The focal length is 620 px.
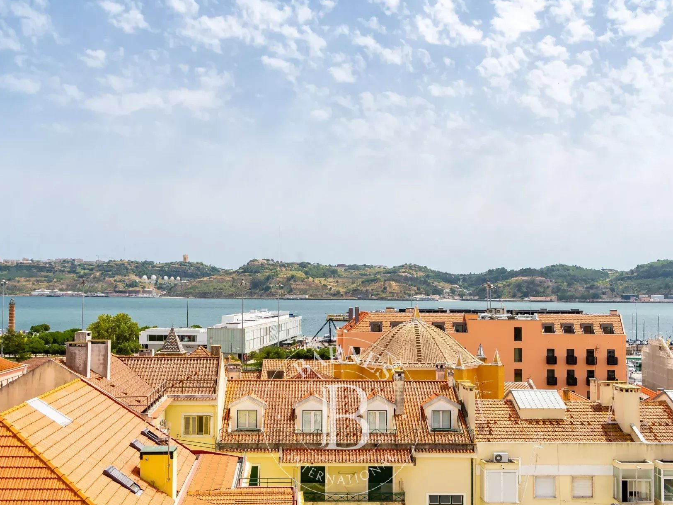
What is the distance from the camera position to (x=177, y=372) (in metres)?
27.4

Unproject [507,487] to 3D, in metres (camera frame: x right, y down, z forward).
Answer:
(6.69, 9.21, 24.05)

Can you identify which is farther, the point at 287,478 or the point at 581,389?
the point at 581,389

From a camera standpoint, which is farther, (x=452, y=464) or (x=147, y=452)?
(x=452, y=464)

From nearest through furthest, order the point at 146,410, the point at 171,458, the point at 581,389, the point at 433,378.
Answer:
1. the point at 171,458
2. the point at 146,410
3. the point at 433,378
4. the point at 581,389

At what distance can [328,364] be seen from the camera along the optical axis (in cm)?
4681

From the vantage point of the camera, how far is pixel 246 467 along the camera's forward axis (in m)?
20.9

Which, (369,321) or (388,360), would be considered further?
(369,321)

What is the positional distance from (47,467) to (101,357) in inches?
501

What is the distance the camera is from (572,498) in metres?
24.5

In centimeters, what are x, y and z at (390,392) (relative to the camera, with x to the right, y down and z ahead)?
(241, 622, 2746)

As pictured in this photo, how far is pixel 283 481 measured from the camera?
24.5 meters

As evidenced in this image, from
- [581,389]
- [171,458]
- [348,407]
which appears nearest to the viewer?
[171,458]

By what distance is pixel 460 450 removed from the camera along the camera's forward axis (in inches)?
976

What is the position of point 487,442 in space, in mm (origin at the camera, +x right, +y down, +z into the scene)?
(6094, 7653, 24760)

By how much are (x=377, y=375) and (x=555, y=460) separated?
1603 cm

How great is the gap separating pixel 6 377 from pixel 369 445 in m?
25.0

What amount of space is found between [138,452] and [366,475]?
11.1 metres

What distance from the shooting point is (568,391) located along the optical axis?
117 feet

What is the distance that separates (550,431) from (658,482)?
14.2ft

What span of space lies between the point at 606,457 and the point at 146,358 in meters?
20.1

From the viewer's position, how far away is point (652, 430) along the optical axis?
25983mm

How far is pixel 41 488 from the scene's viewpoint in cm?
1197
